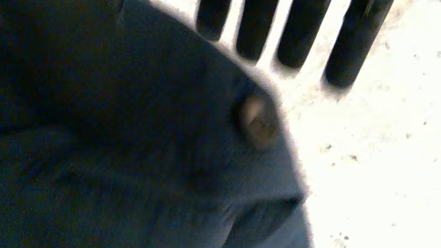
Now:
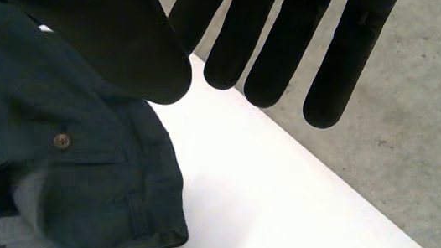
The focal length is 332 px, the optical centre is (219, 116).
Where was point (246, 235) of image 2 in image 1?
out of view
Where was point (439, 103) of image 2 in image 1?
out of view
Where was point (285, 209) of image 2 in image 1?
out of view
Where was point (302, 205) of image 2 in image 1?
out of view
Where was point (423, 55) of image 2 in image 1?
out of view
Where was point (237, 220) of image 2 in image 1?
out of view
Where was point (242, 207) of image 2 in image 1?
out of view
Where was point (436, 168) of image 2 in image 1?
out of view
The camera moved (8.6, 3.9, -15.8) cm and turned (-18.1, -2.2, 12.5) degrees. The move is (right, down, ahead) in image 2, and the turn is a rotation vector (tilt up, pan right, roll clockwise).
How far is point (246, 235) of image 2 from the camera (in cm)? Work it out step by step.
Match in image 1: out of view, so can't triangulate
Estimated depth: about 42.6 cm
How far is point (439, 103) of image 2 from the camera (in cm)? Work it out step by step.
Match in image 1: out of view, so can't triangulate
Estimated depth: about 54.0 cm
